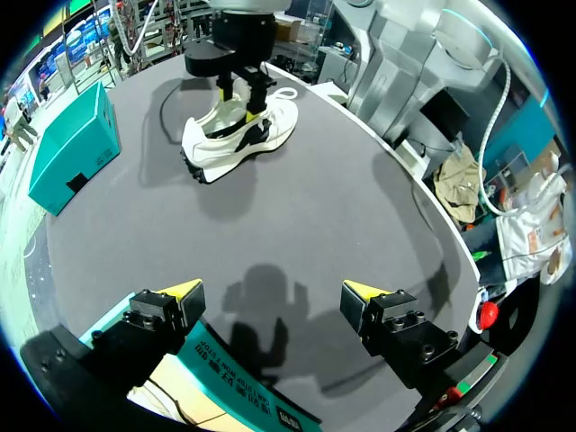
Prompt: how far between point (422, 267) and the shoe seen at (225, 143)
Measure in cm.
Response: roughly 49.7 centimeters

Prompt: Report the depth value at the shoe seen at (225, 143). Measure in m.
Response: roughly 0.297 meters

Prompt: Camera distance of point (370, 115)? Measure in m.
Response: roughly 0.704 meters

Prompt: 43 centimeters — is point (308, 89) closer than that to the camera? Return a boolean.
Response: false

